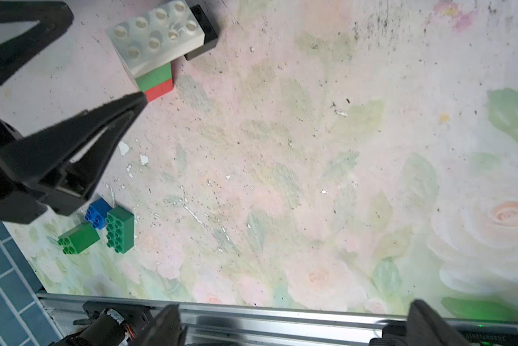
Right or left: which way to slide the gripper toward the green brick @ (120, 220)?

Should be left.

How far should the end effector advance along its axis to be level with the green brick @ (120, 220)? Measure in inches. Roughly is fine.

10 inches ahead.

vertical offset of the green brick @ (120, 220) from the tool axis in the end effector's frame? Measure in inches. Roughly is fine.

Go 7 inches down.

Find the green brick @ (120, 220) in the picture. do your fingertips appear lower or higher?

The fingertips are lower in the picture.

